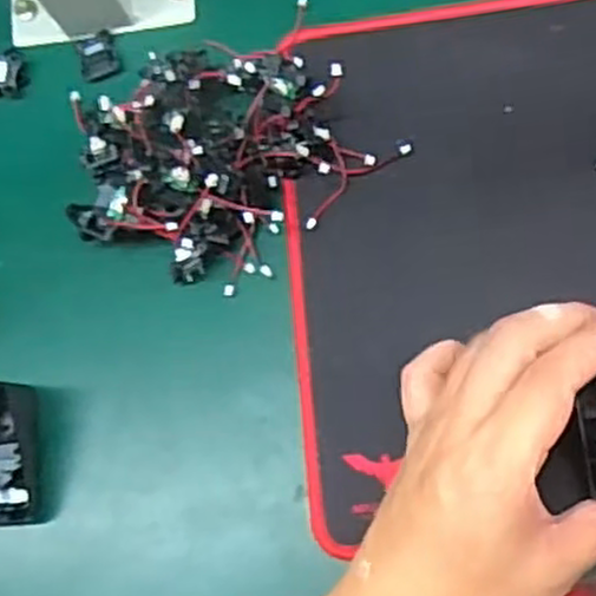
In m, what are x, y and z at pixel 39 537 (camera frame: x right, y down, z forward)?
(-0.126, 0.118, 0.436)

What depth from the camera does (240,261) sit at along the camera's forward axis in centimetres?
44.7

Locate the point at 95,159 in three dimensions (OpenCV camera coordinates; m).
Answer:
(-0.097, -0.065, 0.445)

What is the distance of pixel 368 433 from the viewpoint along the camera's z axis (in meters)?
0.417

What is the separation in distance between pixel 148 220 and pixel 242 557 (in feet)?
0.551

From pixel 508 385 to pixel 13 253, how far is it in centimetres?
27.1

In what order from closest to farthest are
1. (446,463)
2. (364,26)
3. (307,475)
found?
1. (446,463)
2. (307,475)
3. (364,26)

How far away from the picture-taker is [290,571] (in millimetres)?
410

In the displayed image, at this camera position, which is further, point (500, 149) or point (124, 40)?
point (124, 40)

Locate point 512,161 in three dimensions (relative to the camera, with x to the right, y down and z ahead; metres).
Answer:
(0.106, -0.067, 0.435)

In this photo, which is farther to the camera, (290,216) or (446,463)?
(290,216)

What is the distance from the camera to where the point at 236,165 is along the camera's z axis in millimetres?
441

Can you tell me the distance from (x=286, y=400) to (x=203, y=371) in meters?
0.044

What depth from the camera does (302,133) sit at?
44.0cm

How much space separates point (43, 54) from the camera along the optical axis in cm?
49.1

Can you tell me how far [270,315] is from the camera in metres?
0.440

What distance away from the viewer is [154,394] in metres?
0.442

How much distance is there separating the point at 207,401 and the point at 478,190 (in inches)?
6.65

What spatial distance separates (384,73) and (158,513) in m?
0.247

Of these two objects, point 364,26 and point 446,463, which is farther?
point 364,26

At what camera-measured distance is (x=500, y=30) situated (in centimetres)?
45.5

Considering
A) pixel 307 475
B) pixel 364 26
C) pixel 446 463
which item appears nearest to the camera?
pixel 446 463
